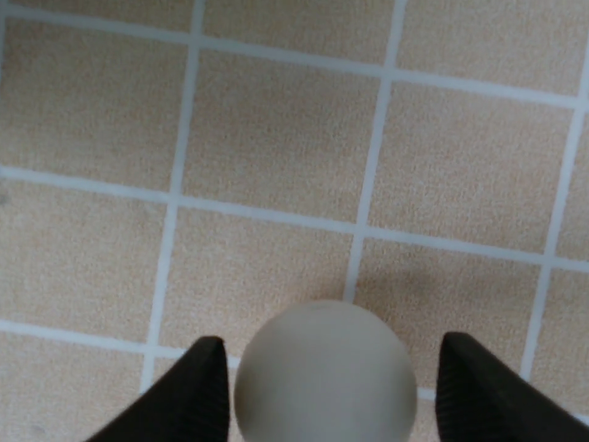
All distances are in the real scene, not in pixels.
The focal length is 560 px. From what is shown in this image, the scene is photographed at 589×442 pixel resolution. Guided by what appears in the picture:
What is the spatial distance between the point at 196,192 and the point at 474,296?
76 mm

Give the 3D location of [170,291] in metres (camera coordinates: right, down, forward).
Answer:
(-0.032, 0.018, 0.144)

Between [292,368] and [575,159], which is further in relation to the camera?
[575,159]

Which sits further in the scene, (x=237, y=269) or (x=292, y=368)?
(x=237, y=269)

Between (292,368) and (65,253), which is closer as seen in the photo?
(292,368)

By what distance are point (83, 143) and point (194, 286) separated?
45mm

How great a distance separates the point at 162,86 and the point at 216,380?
0.07 meters

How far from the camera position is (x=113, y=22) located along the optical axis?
0.14m

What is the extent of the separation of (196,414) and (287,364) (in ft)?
0.08

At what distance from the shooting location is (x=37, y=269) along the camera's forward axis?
0.473ft

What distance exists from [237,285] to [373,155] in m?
0.05

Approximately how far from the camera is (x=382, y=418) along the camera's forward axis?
107 mm

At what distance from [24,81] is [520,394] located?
13.1 cm

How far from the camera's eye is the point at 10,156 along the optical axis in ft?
0.47

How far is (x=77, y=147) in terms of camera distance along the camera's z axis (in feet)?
0.47

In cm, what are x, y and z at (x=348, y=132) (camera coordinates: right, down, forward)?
(1.4, -2.2, 14.0)

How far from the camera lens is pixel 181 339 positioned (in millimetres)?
145

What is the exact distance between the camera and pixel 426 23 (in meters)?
0.14

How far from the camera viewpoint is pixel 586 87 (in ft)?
0.45

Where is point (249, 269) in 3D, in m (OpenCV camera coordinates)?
(-0.012, 0.012, 0.143)

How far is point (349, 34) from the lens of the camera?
0.14m
